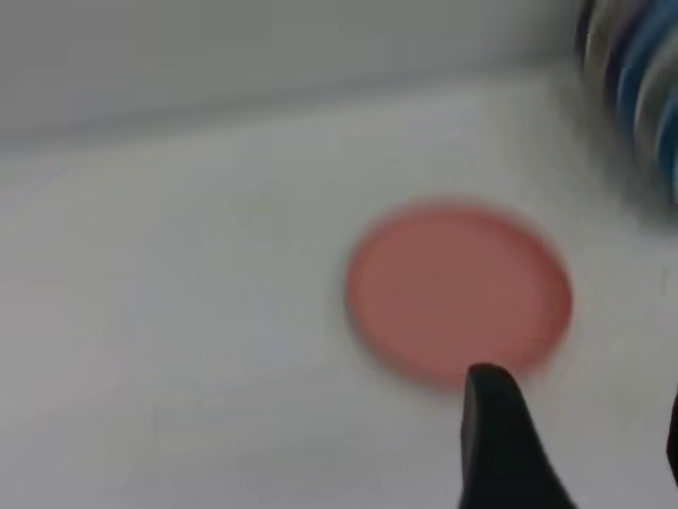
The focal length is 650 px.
From this vantage point, how far off is the point at (230, 83)? Use centimetres. 75.4 cm
Along the viewing direction, how far away is the point at (509, 362)? Use centimetres. 54.3 cm
Determine whether the point at (486, 186) is positioned at a distance of less than 50 cm from the camera. No
Tell me the distance from the camera to the point at (377, 29). Use centimetres. 74.1 cm
Give the depth of the point at (75, 185) relative to the camera. Use centimetres. 68.8 cm
